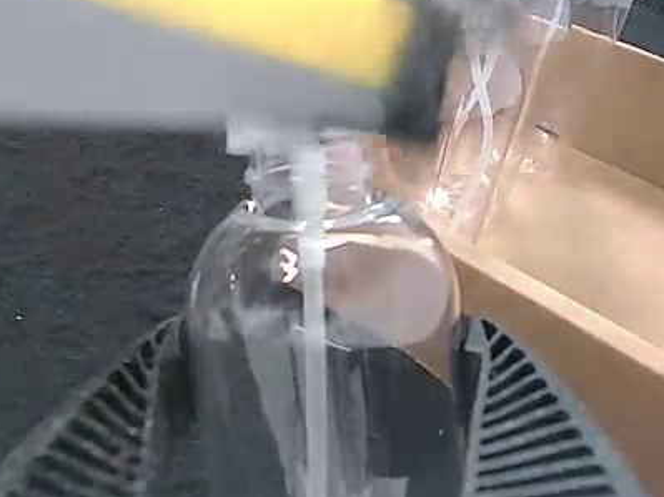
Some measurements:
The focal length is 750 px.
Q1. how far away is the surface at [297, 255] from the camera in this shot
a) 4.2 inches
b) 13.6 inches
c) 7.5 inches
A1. a) 4.2 inches

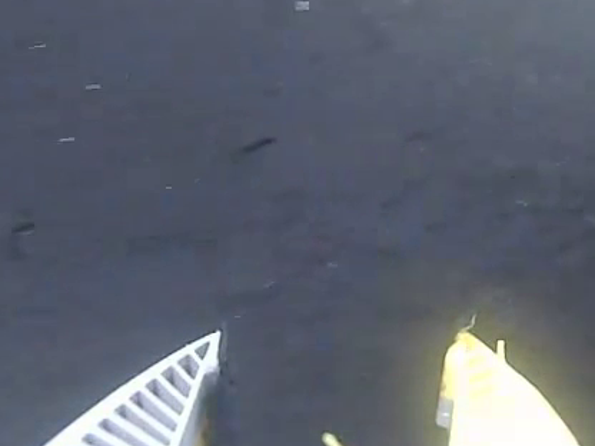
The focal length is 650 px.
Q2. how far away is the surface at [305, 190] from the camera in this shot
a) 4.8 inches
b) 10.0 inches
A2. b) 10.0 inches

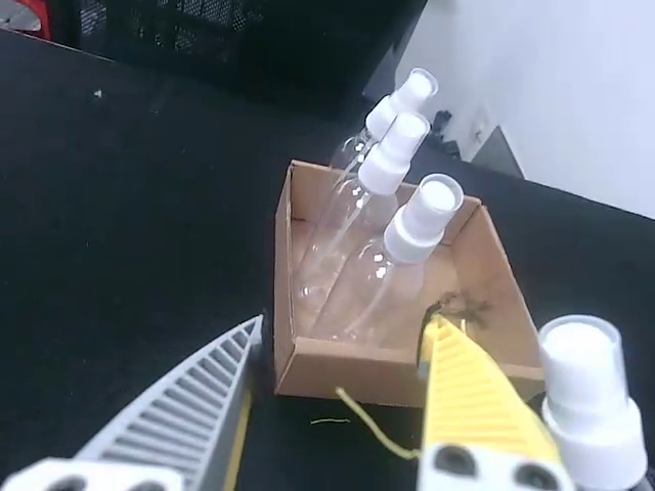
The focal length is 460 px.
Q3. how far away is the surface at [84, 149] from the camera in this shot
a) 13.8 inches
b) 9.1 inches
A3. a) 13.8 inches

